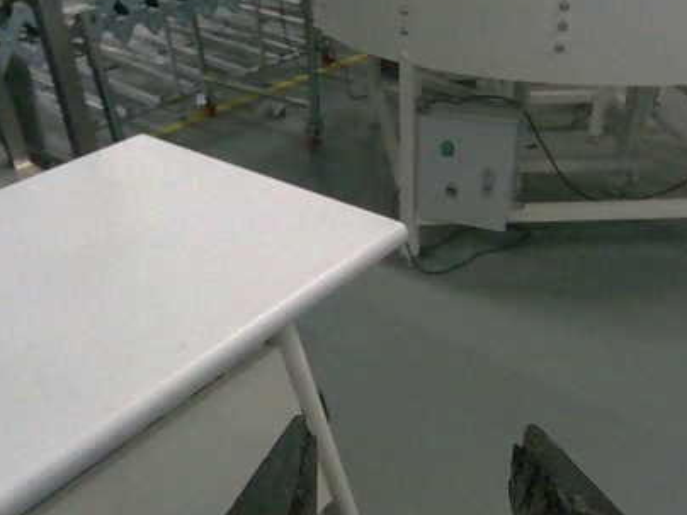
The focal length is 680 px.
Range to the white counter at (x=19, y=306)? 643 mm.
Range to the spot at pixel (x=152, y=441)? 591 mm.
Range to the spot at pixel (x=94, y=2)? 1882 mm.
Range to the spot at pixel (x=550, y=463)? 84 mm.
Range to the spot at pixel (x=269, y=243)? 704 mm.
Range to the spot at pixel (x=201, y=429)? 622 mm.
